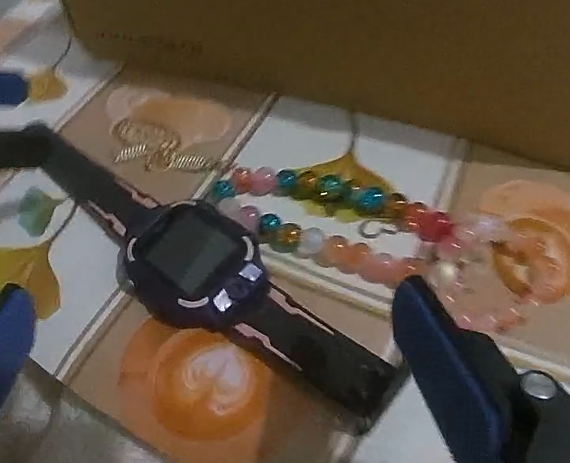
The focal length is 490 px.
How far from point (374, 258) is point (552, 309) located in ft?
0.245

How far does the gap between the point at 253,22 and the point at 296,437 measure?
0.171 m

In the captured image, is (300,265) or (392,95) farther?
(392,95)

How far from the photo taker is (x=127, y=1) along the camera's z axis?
22.2cm

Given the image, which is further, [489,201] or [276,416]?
[489,201]

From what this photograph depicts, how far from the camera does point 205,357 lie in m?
0.166

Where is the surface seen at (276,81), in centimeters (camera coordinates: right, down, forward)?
(-0.3, -7.3, 23.2)

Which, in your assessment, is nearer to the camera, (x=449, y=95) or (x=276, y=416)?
(x=276, y=416)

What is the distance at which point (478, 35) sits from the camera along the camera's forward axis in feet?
0.551

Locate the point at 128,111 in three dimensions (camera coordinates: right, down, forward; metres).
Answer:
(-0.082, -0.062, 0.241)

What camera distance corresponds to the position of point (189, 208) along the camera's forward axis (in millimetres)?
186

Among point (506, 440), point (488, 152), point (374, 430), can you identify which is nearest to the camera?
point (506, 440)

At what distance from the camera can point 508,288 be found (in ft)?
0.569

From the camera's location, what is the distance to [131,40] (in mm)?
246

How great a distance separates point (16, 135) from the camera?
6.29 inches

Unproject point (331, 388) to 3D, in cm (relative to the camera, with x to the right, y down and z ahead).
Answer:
(1.6, 5.0, 15.0)

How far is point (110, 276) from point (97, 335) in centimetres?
2.6

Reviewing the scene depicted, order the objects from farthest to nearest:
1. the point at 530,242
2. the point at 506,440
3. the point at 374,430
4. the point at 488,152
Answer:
the point at 488,152, the point at 530,242, the point at 374,430, the point at 506,440

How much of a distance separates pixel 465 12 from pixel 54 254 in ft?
0.633

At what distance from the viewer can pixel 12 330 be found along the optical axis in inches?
3.60

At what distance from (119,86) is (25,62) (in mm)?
86

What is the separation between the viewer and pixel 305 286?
0.181 meters

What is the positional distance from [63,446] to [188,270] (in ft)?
0.281
